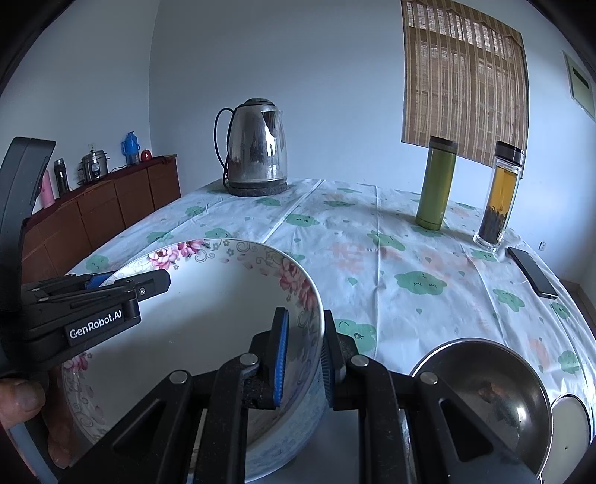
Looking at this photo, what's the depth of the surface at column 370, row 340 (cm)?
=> 19.0 centimeters
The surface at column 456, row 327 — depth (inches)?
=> 7.8 inches
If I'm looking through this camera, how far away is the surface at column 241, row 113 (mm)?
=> 472 millimeters
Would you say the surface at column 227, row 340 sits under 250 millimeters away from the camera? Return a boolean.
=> true
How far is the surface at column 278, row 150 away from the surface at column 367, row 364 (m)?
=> 0.549 meters
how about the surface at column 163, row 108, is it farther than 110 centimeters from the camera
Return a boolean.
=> true
